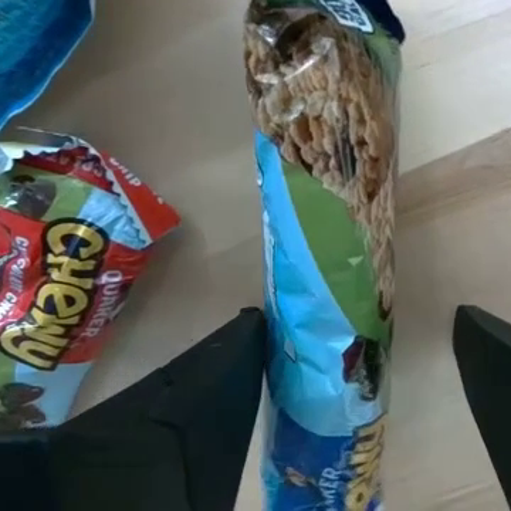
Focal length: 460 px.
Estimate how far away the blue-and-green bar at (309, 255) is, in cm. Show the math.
Real size ≈ 2.4 cm
Edge pixels: (263, 255), (393, 255)
Size in pixels = 393 − 263 = 130 px
Depth = focal length × real size / size in pixels = 460 × 2.4 / 130 = 8.5 cm
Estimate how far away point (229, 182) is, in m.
0.099
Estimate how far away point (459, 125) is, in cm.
9.3
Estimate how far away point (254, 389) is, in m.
0.093
